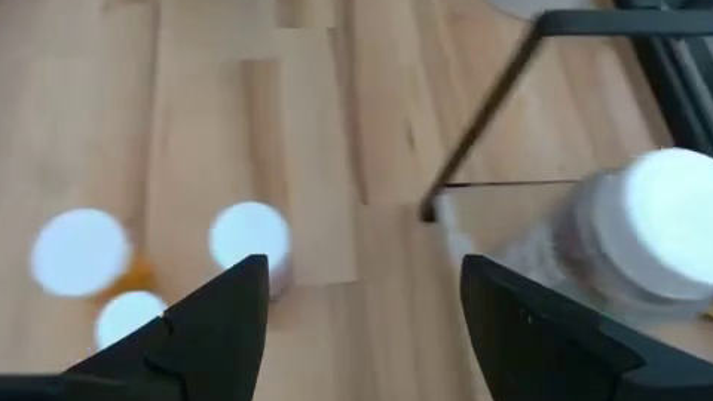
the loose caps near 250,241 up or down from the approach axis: down
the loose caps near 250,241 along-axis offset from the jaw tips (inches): 4.4
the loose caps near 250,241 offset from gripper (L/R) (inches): 1.9 left
